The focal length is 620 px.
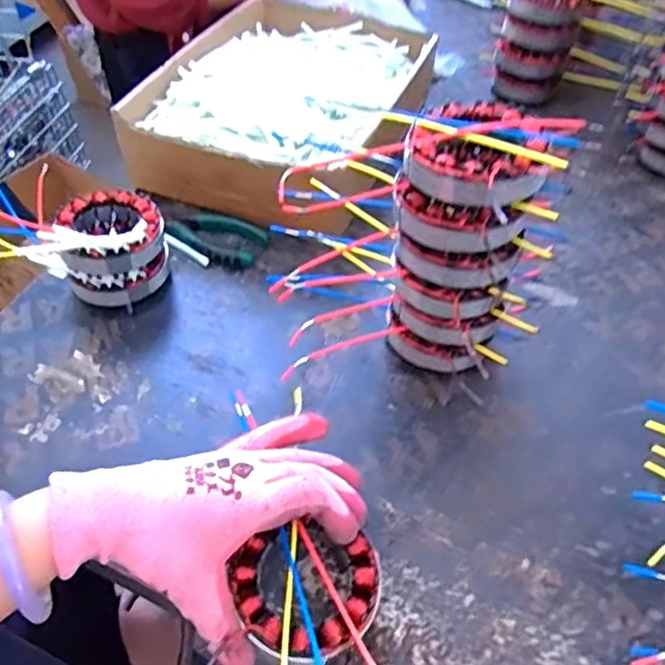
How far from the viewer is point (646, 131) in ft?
2.166

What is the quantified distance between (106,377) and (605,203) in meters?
0.519

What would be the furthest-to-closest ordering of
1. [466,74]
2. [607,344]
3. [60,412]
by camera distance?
[466,74]
[607,344]
[60,412]

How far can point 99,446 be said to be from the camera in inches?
17.79

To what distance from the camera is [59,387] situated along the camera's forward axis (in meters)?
0.483

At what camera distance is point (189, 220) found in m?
0.591

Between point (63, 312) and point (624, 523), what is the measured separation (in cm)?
45.7

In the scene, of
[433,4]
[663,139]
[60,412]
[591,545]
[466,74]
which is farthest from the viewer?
[433,4]

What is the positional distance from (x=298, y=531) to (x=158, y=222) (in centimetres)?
27.8

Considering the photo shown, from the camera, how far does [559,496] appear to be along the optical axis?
0.442 m

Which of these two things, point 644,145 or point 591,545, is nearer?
point 591,545

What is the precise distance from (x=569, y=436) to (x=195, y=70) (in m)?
0.493

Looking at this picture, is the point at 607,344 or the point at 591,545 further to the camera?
the point at 607,344

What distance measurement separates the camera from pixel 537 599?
0.397m

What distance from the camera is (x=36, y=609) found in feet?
1.068

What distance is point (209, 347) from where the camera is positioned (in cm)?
51.4

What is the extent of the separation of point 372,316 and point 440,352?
3.06 inches

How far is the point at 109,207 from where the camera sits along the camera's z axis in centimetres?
53.6

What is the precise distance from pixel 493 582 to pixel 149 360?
0.300 metres

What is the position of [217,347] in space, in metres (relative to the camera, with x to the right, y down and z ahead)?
(-0.095, 0.012, 0.514)

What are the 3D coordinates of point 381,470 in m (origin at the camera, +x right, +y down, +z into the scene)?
(0.034, 0.096, 0.448)

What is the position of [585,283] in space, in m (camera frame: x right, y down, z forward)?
(0.230, -0.046, 0.574)

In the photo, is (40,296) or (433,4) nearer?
(40,296)
